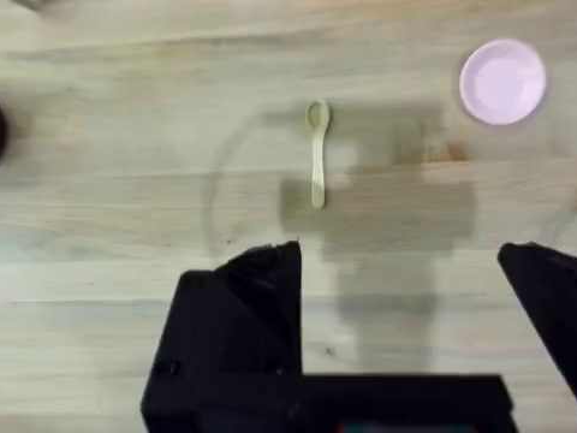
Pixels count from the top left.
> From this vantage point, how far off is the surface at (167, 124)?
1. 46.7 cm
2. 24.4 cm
1
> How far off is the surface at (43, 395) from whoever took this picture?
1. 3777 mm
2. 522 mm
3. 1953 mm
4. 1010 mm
2
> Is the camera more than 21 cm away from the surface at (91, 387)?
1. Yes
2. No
1
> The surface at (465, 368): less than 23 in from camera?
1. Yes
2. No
1
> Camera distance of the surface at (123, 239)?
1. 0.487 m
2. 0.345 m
1
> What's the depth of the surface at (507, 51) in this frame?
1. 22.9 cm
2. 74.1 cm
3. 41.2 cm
3
